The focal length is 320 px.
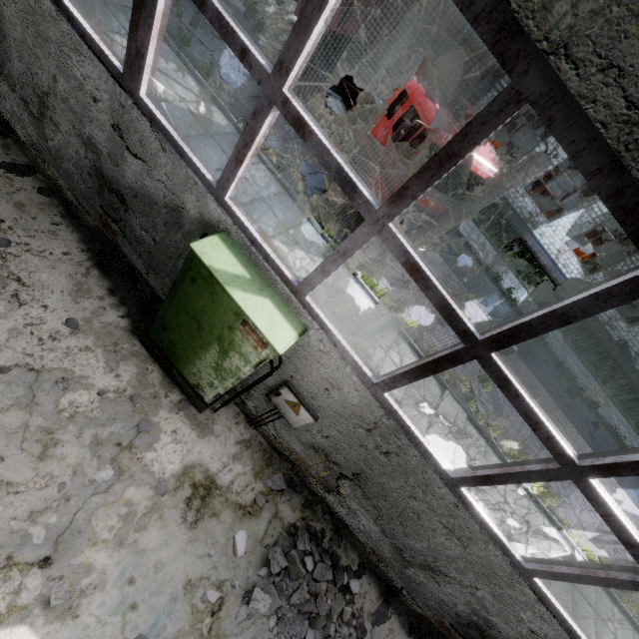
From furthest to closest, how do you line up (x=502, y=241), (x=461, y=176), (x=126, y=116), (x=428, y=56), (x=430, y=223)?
(x=461, y=176)
(x=502, y=241)
(x=428, y=56)
(x=430, y=223)
(x=126, y=116)

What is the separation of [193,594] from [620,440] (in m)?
20.1

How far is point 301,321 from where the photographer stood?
345 cm

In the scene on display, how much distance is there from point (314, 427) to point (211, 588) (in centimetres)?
232

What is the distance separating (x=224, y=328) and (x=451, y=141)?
2.65 metres

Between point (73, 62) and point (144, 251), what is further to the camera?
point (144, 251)

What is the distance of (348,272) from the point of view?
8.77 m

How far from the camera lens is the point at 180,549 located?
13.1 feet

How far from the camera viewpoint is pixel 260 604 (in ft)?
13.7

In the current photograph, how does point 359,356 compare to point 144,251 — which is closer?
point 359,356

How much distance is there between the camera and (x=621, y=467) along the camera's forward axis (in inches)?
95.0

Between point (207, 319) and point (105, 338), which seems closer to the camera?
point (207, 319)

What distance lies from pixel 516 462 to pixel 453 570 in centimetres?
221

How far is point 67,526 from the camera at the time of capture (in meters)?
3.51

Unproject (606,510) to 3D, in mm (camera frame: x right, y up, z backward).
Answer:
(2376, -1583, -2645)

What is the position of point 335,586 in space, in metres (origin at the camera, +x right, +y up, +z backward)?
(0.24, -3.94, -4.71)

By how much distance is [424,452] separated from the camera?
3.45m

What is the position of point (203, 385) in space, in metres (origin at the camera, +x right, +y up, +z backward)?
(-1.60, -0.91, -4.39)

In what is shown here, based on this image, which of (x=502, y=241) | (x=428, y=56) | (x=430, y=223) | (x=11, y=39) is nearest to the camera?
(x=11, y=39)

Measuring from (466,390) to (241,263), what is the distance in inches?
342

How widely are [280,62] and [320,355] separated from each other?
8.52ft

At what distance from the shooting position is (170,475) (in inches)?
168

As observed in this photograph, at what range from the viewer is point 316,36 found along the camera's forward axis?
2.18 metres
